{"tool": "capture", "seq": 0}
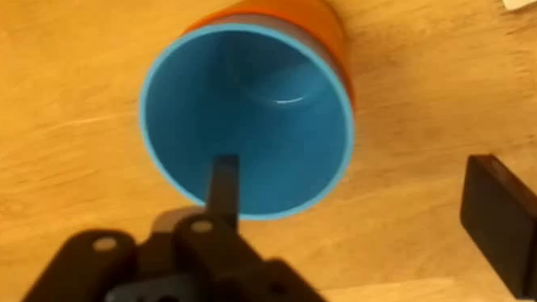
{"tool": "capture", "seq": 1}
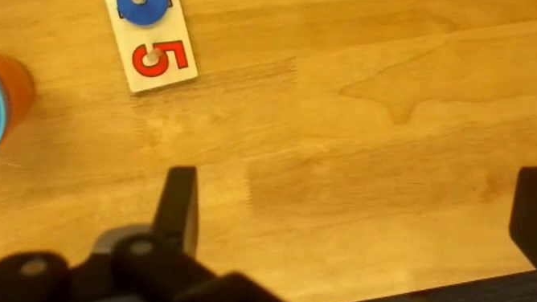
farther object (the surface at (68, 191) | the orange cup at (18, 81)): the surface at (68, 191)
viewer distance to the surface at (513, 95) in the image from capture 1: 498mm
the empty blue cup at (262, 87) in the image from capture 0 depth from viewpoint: 303mm
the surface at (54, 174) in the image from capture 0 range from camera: 397mm
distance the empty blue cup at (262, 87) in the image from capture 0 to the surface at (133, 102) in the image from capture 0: 89mm
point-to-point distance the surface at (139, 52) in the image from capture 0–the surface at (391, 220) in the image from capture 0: 169mm
